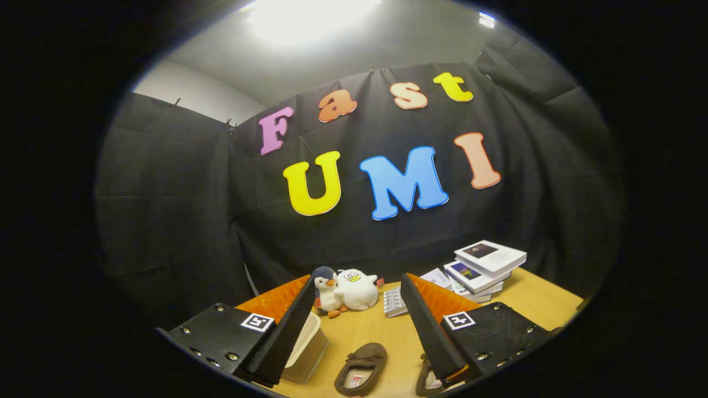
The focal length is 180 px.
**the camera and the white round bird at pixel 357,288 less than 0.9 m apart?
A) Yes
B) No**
A

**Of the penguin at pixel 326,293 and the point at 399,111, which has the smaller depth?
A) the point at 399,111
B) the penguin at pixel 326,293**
B

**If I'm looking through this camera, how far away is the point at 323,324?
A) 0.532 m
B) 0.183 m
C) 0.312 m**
A

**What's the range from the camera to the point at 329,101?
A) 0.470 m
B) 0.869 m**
B

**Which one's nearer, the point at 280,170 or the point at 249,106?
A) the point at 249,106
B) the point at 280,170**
B

